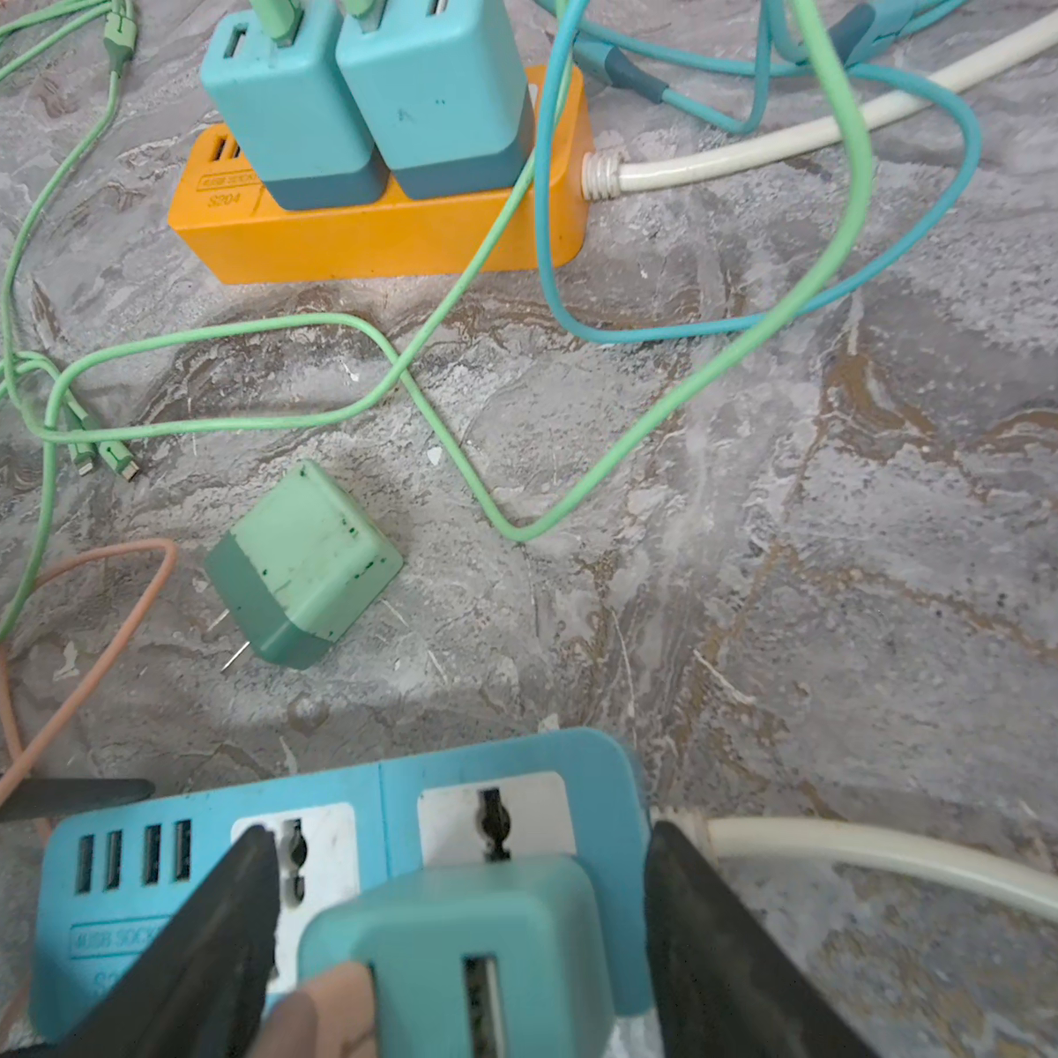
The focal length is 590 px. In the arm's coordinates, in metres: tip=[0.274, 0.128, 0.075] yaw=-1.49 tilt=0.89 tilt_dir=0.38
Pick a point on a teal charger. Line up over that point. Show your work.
Teal charger: at (457, 944)
Spot straight below the gripper: (469, 858)
Error right in the image ≈ 0.001 m
Error up in the image ≈ -0.009 m
Image right, in the arm's axes = (cos(yaw), sin(yaw)) = (cos(-1.49), sin(-1.49)) = (0.081, -0.997)
Image up, in the arm's axes = (-sin(yaw), cos(yaw)) = (0.997, 0.081)
Move = error right · image right + error up · image up = 0.001 · (0.081, -0.997) + (-0.009) · (0.997, 0.081) = (-0.009, -0.002) m
Goal = tip + move = (0.274, 0.128) + (-0.009, -0.002) = (0.265, 0.126) m
Length of the move = √((-0.009)² + (-0.002)²) = 0.009 m
Lined up before moving (within 0.02 m)? 0.009 < 0.02, so yes
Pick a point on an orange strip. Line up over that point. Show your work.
Orange strip: at (384, 230)
Spot straight below the gripper: (469, 858)
Error right in the image ≈ -0.044 m
Error up in the image ≈ 0.174 m
Image right, in the arm's axes = (cos(yaw), sin(yaw)) = (cos(-1.49), sin(-1.49)) = (0.081, -0.997)
Image up, in the arm's axes = (-sin(yaw), cos(yaw)) = (0.997, 0.081)
Move = error right · image right + error up · image up = -0.044 · (0.081, -0.997) + 0.174 · (0.997, 0.081) = (0.170, 0.058) m
Goal = tip + move = (0.274, 0.128) + (0.170, 0.058) = (0.444, 0.186) m
Length of the move = √(0.170² + 0.058²) = 0.180 m
Lined up before moving (within 0.02 m)? 0.180 ≥ 0.02, so no
